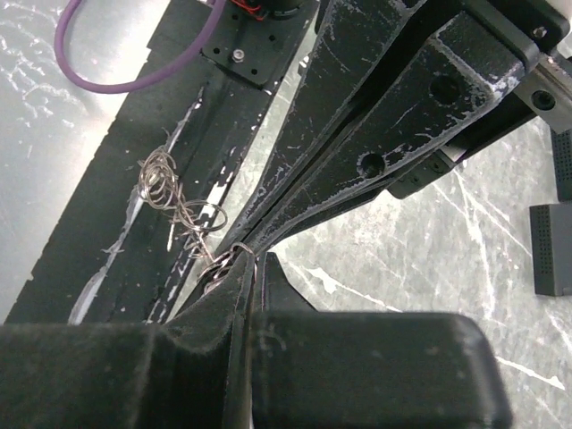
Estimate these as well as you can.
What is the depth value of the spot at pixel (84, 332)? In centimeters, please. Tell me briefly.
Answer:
Somewhere near 3.3cm.
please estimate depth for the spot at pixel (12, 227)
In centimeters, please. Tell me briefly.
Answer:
Estimated at 31.7cm.
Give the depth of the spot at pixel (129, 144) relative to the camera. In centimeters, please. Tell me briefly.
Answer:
That's 34.4cm.
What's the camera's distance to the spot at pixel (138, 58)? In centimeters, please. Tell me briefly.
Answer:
Approximately 35.2cm.
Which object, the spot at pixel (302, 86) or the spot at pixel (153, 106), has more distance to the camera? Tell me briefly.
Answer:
The spot at pixel (153, 106).
